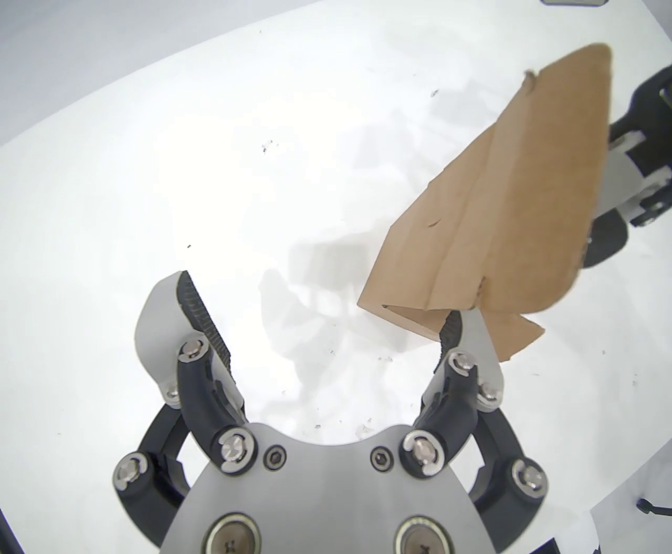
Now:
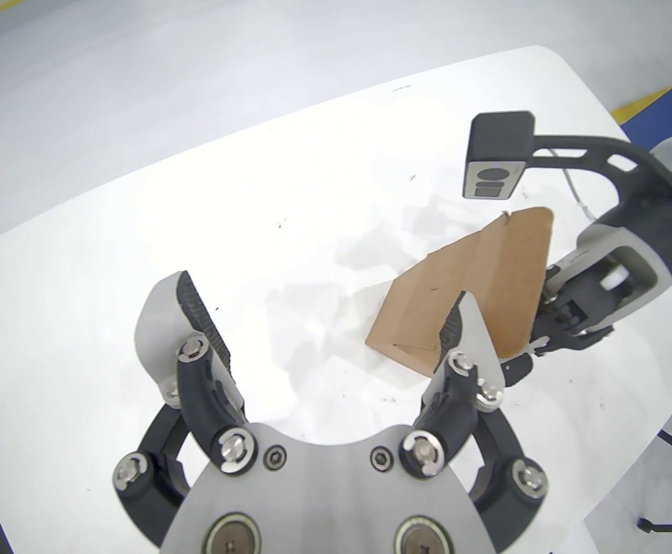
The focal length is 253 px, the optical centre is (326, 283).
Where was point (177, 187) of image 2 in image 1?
[143, 107]
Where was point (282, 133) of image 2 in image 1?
[269, 39]
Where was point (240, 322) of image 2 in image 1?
[212, 266]
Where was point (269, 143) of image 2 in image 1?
[252, 51]
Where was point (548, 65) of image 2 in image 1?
out of view
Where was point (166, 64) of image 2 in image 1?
out of view
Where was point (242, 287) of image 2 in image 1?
[216, 225]
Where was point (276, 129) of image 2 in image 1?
[261, 34]
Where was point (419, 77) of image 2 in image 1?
out of view
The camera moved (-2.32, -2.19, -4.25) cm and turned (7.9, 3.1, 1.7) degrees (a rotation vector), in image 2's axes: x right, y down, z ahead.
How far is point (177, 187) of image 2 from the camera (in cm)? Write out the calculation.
In image 1: (143, 107)
Lens distortion: too large to triangulate
Estimated depth ≈ 28.0 cm
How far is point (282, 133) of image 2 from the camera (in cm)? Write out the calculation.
In image 1: (269, 39)
Lens distortion: too large to triangulate
Estimated depth ≈ 30.9 cm
